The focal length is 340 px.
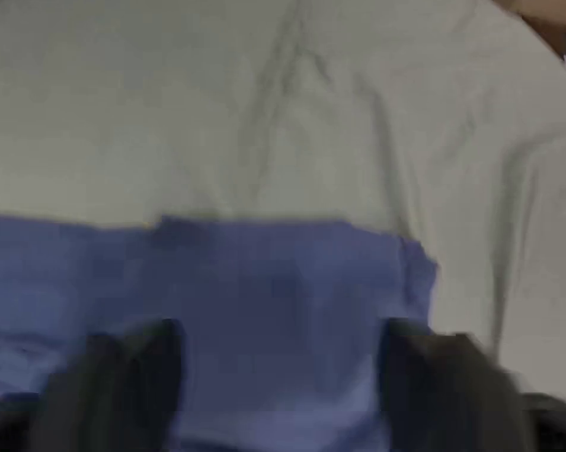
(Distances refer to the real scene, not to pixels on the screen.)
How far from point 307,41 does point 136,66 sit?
221mm

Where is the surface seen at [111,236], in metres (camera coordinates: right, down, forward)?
(-0.141, 0.011, 0.255)

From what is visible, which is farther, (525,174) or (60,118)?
(60,118)

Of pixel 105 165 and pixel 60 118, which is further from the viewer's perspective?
pixel 60 118

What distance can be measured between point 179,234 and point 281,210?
0.08 metres

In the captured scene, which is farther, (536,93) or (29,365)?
(536,93)

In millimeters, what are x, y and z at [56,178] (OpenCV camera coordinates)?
(-231, -43, 290)

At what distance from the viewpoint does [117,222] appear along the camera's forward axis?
265 millimetres

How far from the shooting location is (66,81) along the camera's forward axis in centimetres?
36.5

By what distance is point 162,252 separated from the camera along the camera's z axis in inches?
9.55

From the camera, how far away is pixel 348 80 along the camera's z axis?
337 mm

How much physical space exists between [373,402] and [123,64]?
1.482 ft

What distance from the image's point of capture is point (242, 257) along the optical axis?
238 mm

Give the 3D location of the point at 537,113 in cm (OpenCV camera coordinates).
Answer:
(31.0, -12.6, 31.6)

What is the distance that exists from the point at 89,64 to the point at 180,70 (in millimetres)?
155

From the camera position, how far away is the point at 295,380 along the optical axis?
0.646ft

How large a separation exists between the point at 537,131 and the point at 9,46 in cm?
87.6

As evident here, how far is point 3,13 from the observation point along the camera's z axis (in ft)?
1.83

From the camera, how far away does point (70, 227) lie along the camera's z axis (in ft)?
0.85

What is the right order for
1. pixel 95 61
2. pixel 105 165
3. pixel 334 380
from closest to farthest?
1. pixel 334 380
2. pixel 105 165
3. pixel 95 61

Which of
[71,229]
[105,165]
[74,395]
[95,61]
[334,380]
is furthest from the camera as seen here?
[95,61]

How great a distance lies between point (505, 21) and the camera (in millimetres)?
423

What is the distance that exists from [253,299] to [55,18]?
678 mm
